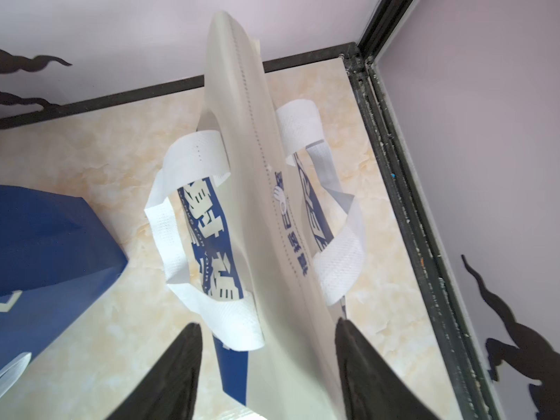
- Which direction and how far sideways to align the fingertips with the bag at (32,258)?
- left: 20 centimetres
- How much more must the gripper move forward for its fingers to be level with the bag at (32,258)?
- 10 centimetres
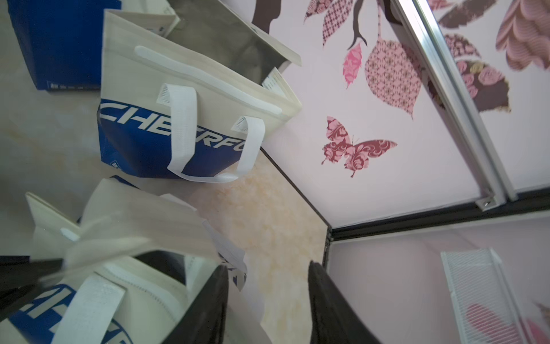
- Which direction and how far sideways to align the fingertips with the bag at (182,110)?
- left: 9 centimetres
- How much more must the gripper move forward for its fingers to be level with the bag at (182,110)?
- 13 centimetres
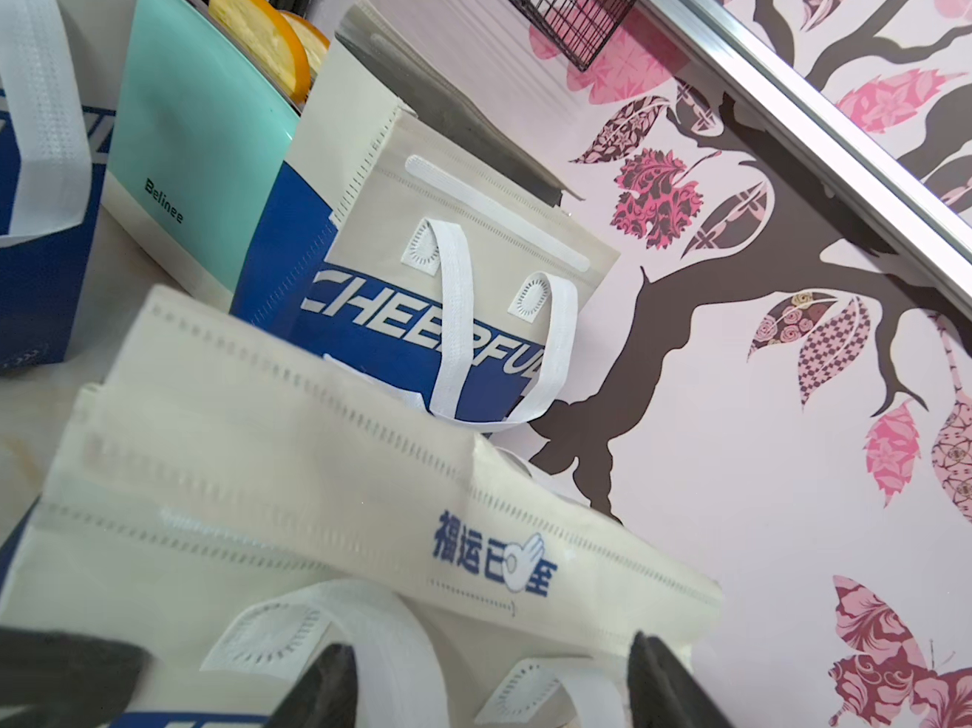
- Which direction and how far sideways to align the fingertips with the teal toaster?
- left: 23 centimetres
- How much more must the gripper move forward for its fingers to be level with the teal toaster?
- 37 centimetres
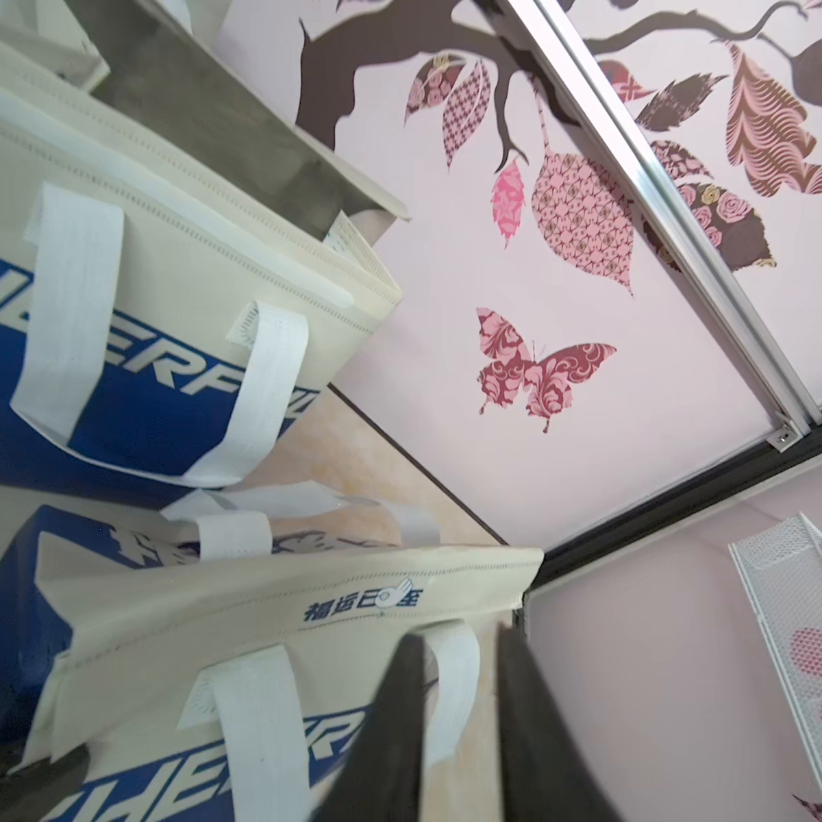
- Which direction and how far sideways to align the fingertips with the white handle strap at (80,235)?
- left: 15 centimetres
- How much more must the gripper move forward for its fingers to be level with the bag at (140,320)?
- 16 centimetres
